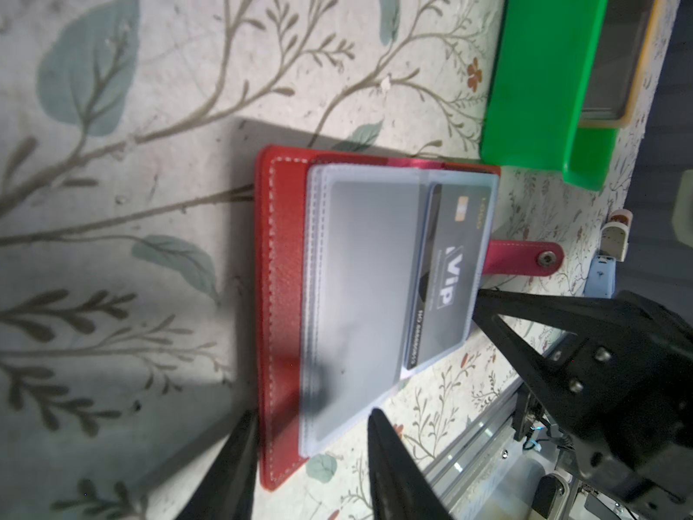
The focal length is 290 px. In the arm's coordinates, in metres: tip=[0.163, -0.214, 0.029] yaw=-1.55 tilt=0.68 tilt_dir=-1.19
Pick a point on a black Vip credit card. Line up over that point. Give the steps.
Black Vip credit card: at (458, 204)
Going straight down, the gripper lands at: (300, 420)
Offset right in the image ≈ 0.088 m
Offset up in the image ≈ 0.063 m
Image right, in the arm's axes = (cos(yaw), sin(yaw)) = (cos(-1.55), sin(-1.55)) = (0.021, -1.000)
Image up, in the arm's axes = (-sin(yaw), cos(yaw)) = (1.000, 0.021)
Move = offset right × image right + offset up × image up = 0.088 × (0.021, -1.000) + 0.063 × (1.000, 0.021) = (0.065, -0.087) m
Target = tip + move = (0.163, -0.214) + (0.065, -0.087) = (0.228, -0.301) m
Distance to move = √(0.065² + (-0.087)²) = 0.109 m
Already lined up (within 0.02 m)? 0.109 ≥ 0.02, so no
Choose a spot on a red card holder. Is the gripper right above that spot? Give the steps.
Red card holder: at (284, 163)
Going straight down, the gripper lands at: (300, 420)
Offset right in the image ≈ -0.006 m
Offset up in the image ≈ 0.076 m
Image right, in the arm's axes = (cos(yaw), sin(yaw)) = (cos(-1.55), sin(-1.55)) = (0.021, -1.000)
Image up, in the arm's axes = (-sin(yaw), cos(yaw)) = (1.000, 0.021)
Move = offset right × image right + offset up × image up = -0.006 × (0.021, -1.000) + 0.076 × (1.000, 0.021) = (0.076, 0.008) m
Target = tip + move = (0.163, -0.214) + (0.076, 0.008) = (0.239, -0.206) m
Distance to move = √(0.076² + 0.008²) = 0.076 m
Lined up (within 0.02 m)? 0.076 ≥ 0.02, so no
